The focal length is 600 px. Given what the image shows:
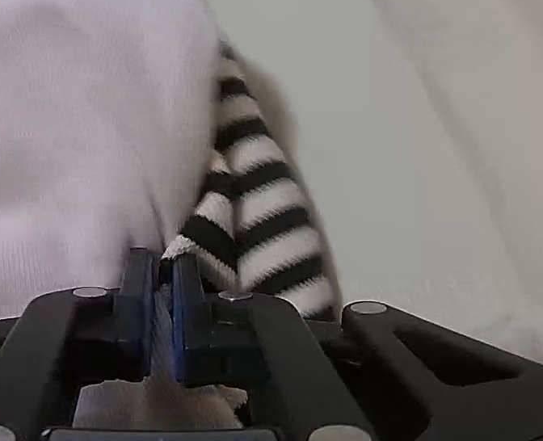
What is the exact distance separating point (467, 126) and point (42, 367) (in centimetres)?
17.8

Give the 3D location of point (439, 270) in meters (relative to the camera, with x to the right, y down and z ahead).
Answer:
(0.056, 0.018, 0.197)

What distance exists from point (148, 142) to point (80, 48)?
0.115ft

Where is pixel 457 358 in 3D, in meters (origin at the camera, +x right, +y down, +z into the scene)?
(0.028, 0.021, 0.085)

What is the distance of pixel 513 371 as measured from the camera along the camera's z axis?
7.9cm

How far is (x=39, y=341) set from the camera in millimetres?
82

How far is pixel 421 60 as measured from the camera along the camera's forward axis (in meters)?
0.224

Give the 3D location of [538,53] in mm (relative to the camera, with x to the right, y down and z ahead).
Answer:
(106, -60, 214)

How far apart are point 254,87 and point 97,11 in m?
0.086

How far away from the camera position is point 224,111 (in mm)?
170

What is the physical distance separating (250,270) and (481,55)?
0.422 feet

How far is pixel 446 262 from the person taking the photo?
0.198 metres

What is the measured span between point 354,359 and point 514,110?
0.154 metres

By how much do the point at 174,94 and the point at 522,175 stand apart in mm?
124

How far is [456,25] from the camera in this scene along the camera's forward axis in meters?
0.225

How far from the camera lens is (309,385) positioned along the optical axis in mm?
75

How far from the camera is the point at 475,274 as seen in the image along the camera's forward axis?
0.637 ft

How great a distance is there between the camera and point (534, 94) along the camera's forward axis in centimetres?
20.9
